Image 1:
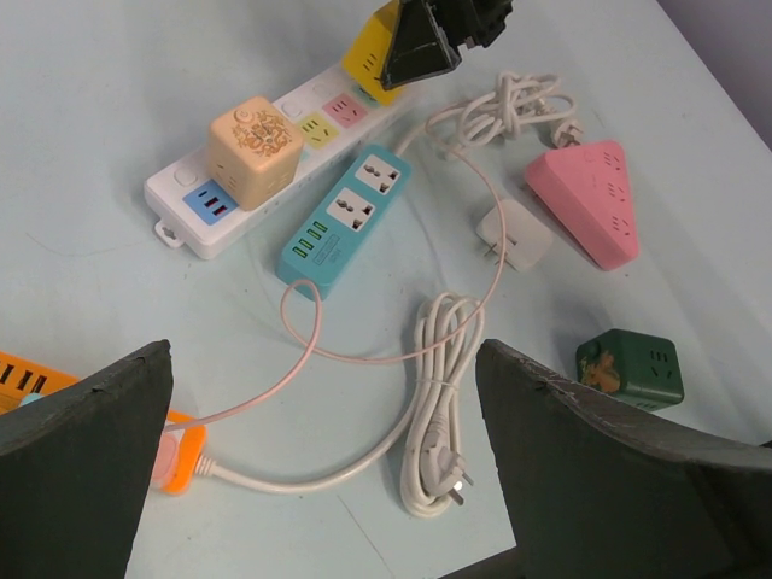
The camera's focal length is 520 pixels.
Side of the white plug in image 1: right.
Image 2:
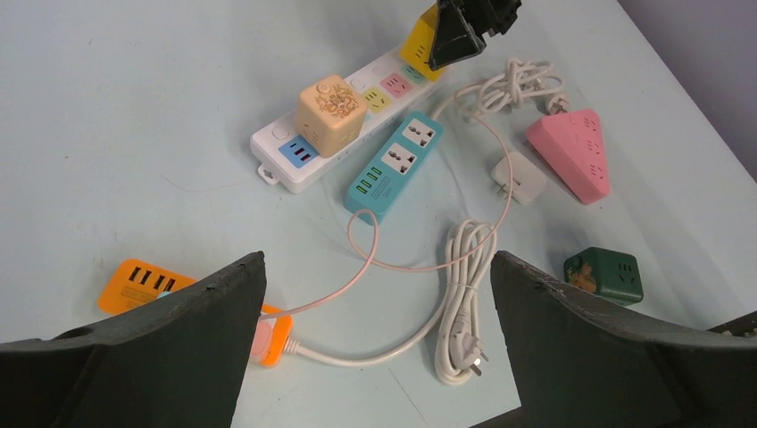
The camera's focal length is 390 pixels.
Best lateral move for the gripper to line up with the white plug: right.
